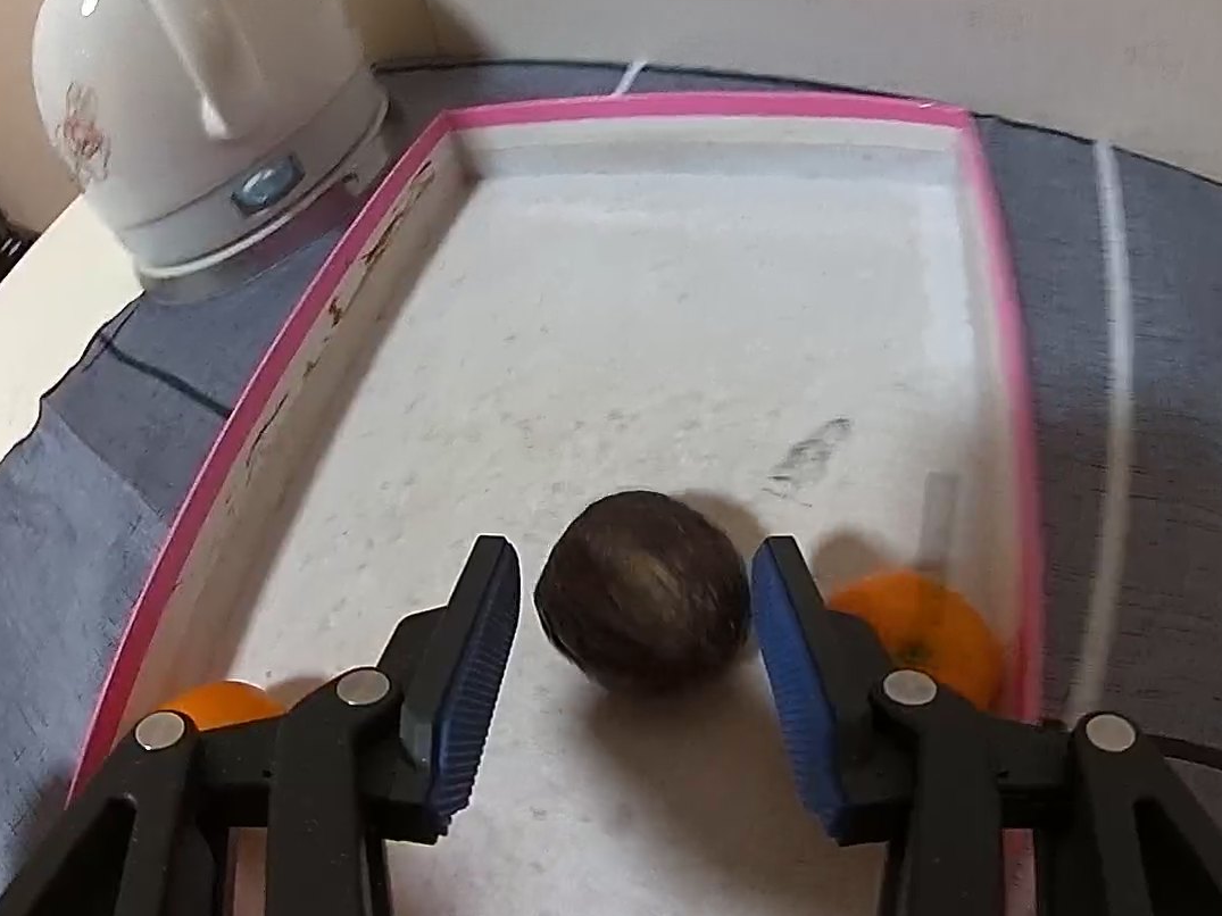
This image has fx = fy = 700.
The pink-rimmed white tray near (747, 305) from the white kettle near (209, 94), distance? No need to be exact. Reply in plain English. Measured point to point, the pink-rimmed white tray near (747, 305) and the white kettle near (209, 94) are 17 centimetres apart.
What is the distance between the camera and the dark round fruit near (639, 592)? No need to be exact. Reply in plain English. The camera is separated from the dark round fruit near (639, 592) by 12 centimetres.
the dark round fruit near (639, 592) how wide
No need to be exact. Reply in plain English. The width across the dark round fruit near (639, 592) works out to 4 centimetres.
